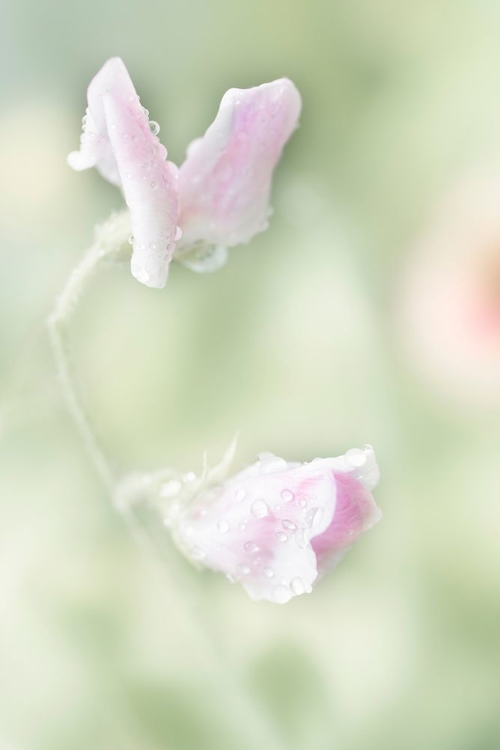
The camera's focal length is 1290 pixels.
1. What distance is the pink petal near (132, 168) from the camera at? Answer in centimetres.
16.7 centimetres
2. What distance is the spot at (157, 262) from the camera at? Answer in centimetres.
17.4 centimetres
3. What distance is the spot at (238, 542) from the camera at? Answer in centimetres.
17.5 centimetres
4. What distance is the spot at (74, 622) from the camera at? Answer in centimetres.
24.2 centimetres
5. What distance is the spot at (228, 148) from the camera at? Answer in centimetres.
18.2 centimetres
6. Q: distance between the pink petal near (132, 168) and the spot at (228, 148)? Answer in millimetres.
20 millimetres
